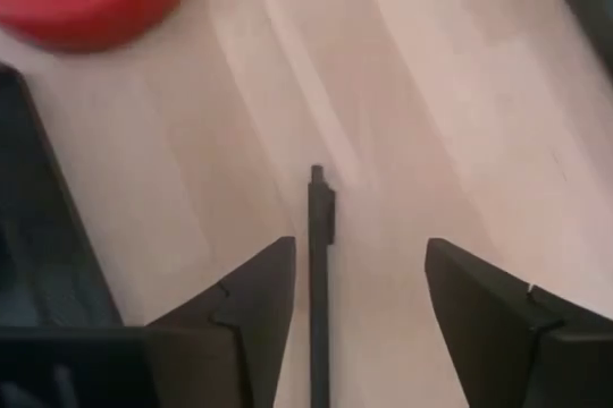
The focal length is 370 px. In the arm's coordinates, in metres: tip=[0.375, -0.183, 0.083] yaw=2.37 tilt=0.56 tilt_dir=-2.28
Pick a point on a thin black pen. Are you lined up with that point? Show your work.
Thin black pen: at (321, 272)
Going straight down, the gripper lands at: (350, 269)
Error right in the image ~ -0.016 m
Error up in the image ~ -0.001 m
Image right, in the arm's axes = (cos(yaw), sin(yaw)) = (cos(2.37), sin(2.37)) = (-0.717, 0.697)
Image up, in the arm's axes = (-sin(yaw), cos(yaw)) = (-0.697, -0.717)
Move = error right * image right + error up * image up = -0.016 * (-0.717, 0.697) + (-0.001) * (-0.697, -0.717) = (0.012, -0.010) m
New position = tip + move = (0.375, -0.183) + (0.012, -0.010) = (0.387, -0.193) m
Distance to move = sqrt(0.012**2 + (-0.010)**2) = 0.016 m
Lined up (within 0.02 m)? 0.016 < 0.02, so yes
